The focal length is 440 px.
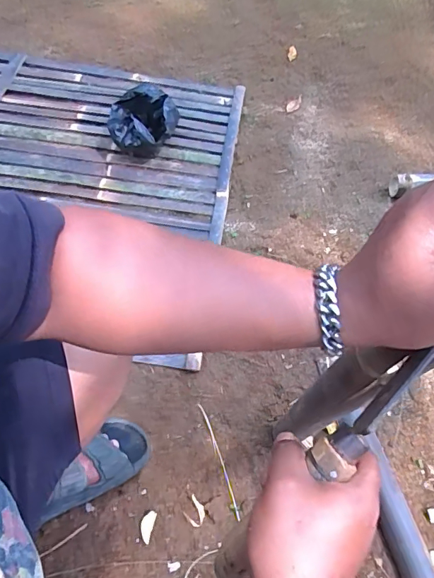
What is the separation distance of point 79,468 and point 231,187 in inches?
28.52

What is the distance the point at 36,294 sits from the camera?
0.874ft

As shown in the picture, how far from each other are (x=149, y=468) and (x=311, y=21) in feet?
5.113

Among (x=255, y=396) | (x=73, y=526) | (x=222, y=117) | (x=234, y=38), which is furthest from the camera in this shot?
(x=234, y=38)

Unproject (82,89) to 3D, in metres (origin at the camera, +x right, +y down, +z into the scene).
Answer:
(-0.390, -0.578, 1.282)

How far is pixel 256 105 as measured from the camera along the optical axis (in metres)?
1.305

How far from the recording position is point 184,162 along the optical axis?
115.8 centimetres

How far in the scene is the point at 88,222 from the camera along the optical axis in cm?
28.1

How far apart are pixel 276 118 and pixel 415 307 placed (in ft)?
3.878

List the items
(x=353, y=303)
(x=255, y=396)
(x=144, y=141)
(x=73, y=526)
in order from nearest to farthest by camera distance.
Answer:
(x=353, y=303) → (x=73, y=526) → (x=255, y=396) → (x=144, y=141)

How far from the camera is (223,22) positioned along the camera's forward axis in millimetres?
1500

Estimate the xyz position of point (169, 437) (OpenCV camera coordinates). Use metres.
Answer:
(-0.087, 0.270, 0.806)

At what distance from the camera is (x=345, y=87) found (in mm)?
1364

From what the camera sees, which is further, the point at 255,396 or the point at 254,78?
the point at 254,78

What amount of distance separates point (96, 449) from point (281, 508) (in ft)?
1.740

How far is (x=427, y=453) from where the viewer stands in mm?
817

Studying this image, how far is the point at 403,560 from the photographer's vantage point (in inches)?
27.60

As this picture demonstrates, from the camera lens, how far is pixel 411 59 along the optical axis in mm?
1447

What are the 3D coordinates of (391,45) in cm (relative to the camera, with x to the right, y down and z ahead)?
(58.1, -81.2, 147.5)

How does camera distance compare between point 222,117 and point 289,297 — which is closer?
point 289,297

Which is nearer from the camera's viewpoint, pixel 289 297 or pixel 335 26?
pixel 289 297

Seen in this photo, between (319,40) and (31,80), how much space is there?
948mm

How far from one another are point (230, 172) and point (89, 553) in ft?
2.838
